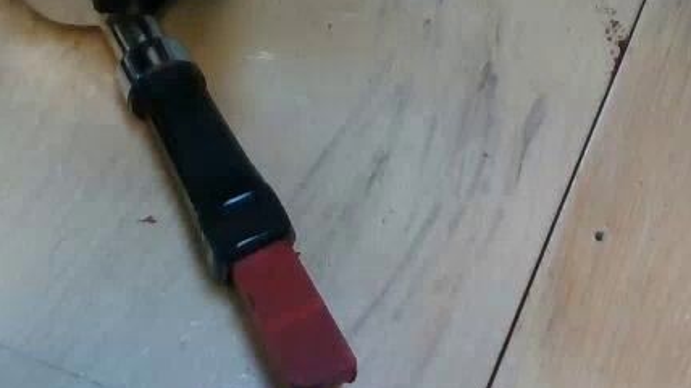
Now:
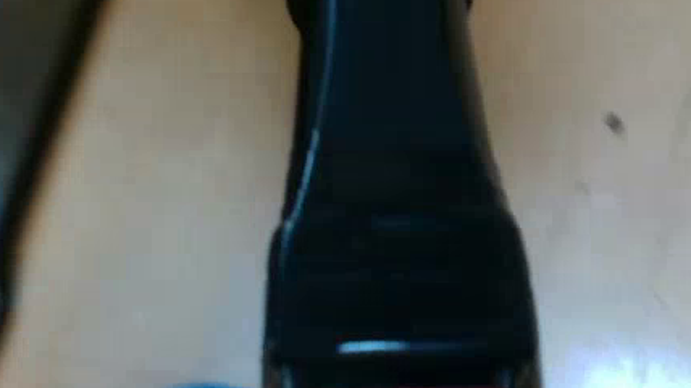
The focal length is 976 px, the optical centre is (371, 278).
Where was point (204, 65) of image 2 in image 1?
out of view
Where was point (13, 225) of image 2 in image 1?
out of view
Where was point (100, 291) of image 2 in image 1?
out of view
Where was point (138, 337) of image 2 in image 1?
out of view
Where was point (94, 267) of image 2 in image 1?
out of view
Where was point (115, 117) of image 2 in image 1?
out of view
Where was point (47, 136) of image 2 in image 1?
out of view
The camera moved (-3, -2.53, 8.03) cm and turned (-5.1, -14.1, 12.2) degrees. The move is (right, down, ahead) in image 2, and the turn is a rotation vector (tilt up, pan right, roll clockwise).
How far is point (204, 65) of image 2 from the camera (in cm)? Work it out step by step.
In image 1: out of view, so can't triangulate
Estimated depth ≈ 27.8 cm
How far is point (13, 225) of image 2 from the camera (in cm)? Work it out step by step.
In image 1: out of view, so can't triangulate
Estimated depth ≈ 26.5 cm
